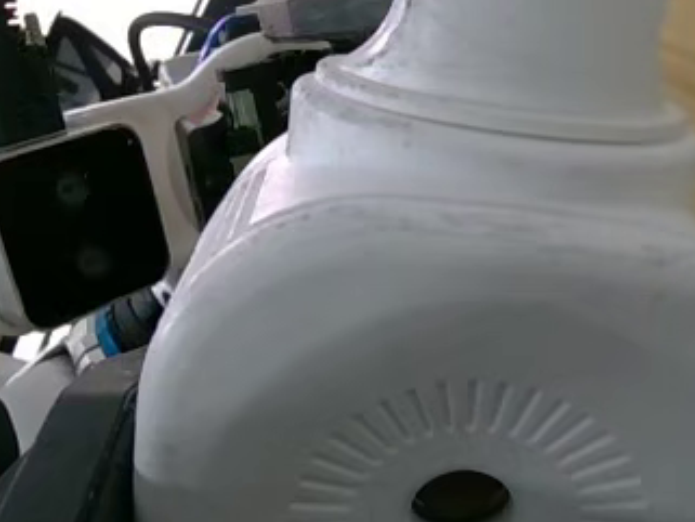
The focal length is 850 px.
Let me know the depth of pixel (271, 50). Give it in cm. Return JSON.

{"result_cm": 22.0}

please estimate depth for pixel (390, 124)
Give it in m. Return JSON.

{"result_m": 0.067}

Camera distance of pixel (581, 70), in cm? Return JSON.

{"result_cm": 6.4}

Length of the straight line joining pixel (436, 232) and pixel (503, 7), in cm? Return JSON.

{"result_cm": 1.8}

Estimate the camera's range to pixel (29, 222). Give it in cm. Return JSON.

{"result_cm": 19.3}

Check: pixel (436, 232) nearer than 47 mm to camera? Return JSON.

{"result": false}

